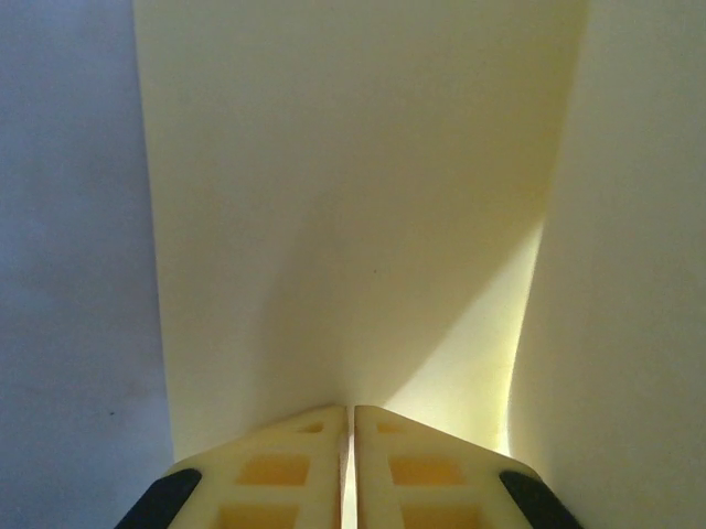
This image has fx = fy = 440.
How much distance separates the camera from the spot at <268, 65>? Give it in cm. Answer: 5.9 cm.
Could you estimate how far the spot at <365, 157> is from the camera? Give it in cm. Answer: 7.0 cm.
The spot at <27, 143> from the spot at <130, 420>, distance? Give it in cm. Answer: 4.2 cm.
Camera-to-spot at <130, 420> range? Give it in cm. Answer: 6.6 cm.
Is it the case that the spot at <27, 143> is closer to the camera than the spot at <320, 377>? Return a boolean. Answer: True
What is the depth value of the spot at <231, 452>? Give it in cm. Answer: 6.9 cm.
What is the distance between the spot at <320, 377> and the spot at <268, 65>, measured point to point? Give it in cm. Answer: 5.4 cm.
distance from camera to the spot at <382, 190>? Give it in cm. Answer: 7.3 cm.
